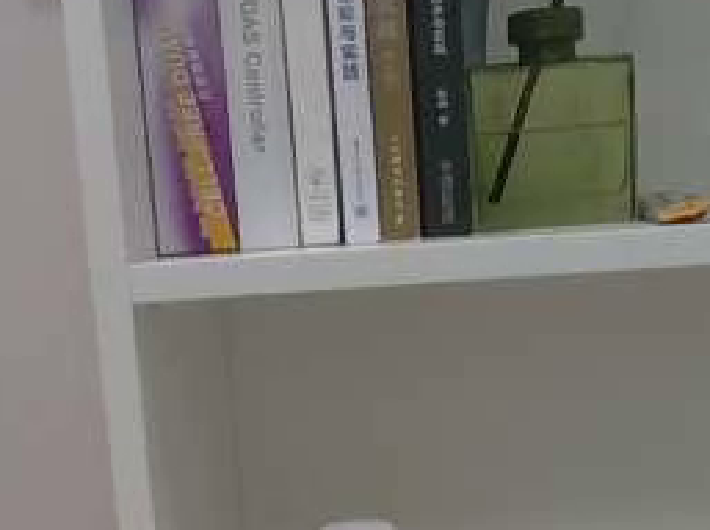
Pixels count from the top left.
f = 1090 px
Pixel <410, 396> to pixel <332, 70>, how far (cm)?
Roughly 27.4 centimetres in a straight line.
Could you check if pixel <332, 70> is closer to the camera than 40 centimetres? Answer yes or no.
No
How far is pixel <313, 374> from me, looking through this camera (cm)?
The camera is 74.4 centimetres from pixel <313, 374>.
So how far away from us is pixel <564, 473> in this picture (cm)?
Depth: 74.0 centimetres.
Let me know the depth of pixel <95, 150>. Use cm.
49.9 centimetres from the camera.
